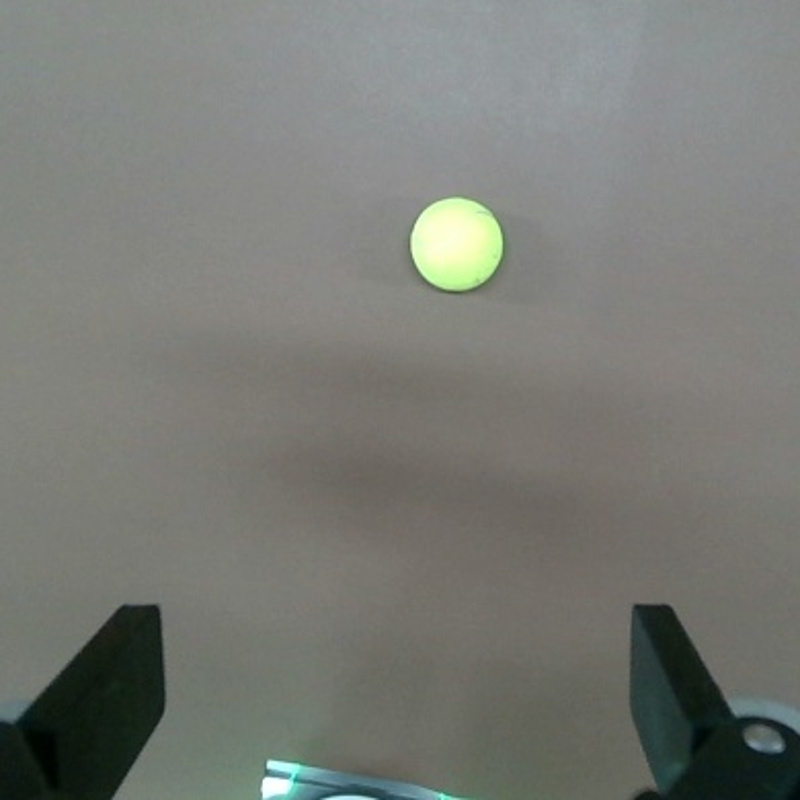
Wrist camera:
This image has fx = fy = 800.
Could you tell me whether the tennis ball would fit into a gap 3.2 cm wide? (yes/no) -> No.
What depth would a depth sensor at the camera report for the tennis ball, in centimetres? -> The depth is 55.0 cm.
